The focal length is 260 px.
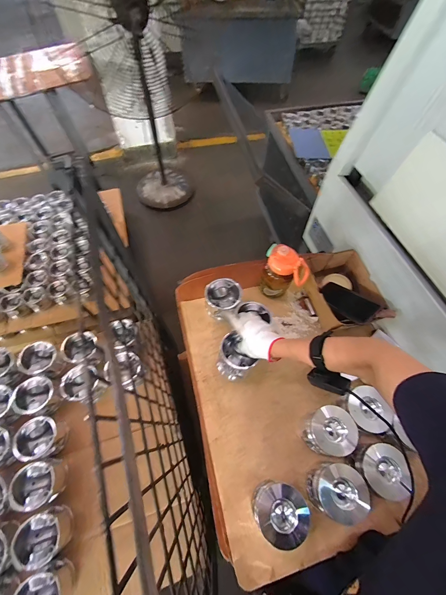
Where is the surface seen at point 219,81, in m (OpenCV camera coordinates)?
(-0.015, -0.834, 1.021)

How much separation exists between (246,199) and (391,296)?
1617mm

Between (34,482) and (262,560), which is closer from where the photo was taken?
(262,560)

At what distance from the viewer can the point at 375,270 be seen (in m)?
0.691

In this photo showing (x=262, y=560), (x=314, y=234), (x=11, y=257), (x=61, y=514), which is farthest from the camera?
(x=11, y=257)

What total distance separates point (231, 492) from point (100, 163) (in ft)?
7.083

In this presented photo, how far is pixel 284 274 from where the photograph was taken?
66.2cm

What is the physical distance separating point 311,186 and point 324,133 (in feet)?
1.041

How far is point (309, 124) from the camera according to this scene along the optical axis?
127.3 centimetres

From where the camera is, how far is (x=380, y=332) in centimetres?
69.9

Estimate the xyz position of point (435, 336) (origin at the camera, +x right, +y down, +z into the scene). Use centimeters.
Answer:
(44.7, 8.3, 55.6)

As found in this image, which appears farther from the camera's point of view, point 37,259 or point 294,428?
point 37,259

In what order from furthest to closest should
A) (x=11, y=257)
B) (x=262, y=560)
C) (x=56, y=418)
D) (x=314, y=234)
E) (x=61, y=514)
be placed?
(x=11, y=257) → (x=314, y=234) → (x=56, y=418) → (x=61, y=514) → (x=262, y=560)

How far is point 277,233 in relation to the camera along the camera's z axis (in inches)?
59.33

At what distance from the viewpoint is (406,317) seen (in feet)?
2.041

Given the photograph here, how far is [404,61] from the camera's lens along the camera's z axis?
1.824 ft

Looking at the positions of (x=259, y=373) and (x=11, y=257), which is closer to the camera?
(x=259, y=373)

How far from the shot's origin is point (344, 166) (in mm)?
760

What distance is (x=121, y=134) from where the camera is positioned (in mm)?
1920

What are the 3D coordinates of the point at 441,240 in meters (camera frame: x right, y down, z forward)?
(0.419, -0.110, 0.508)

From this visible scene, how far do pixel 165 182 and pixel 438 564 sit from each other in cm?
208.0

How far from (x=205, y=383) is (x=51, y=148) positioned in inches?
79.86

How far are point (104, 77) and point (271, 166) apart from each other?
1099mm
